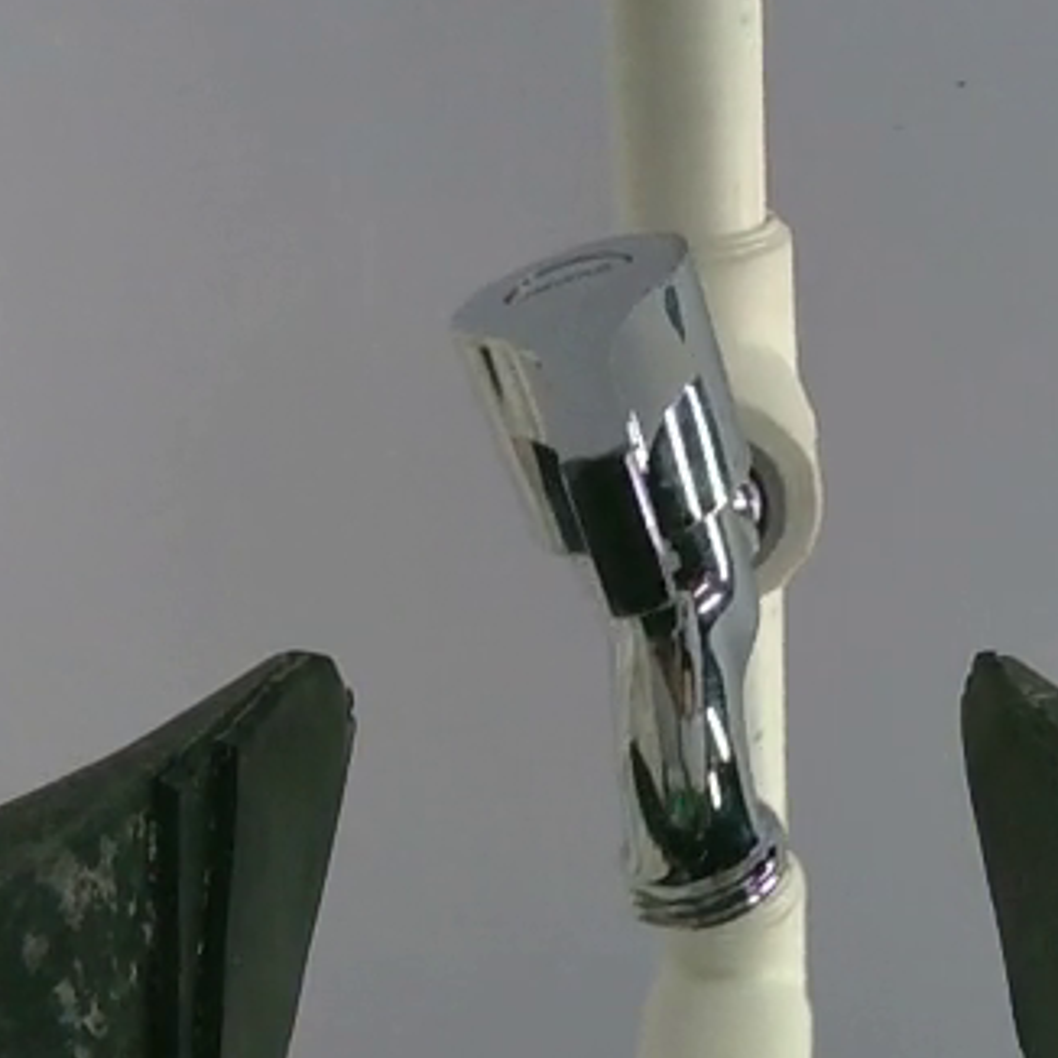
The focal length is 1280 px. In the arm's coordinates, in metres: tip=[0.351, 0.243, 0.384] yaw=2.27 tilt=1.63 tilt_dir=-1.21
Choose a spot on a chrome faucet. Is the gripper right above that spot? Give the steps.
Chrome faucet: pixel (595, 355)
Spot straight below the gripper: (645, 662)
Error right in the image ≈ -0.027 m
Error up in the image ≈ -0.027 m (measured in the arm's xy plane; from this camera angle, the point appears above the landing spot)
Image right, in the arm's axes = (cos(yaw), sin(yaw)) = (cos(2.27), sin(2.27)) = (-0.644, 0.765)
Image up, in the arm's axes = (-sin(yaw), cos(yaw)) = (-0.765, -0.644)
Move = error right * image right + error up * image up = -0.027 * (-0.644, 0.765) + (-0.027) * (-0.765, -0.644) = (0.038, -0.003) m
Target = tip + move = (0.351, 0.243) + (0.038, -0.003) = (0.389, 0.240) m
Length of the move = sqrt(0.038^2 + (-0.003)^2) = 0.038 m
Lined up (within 0.02 m)? 0.038 >= 0.02, so no
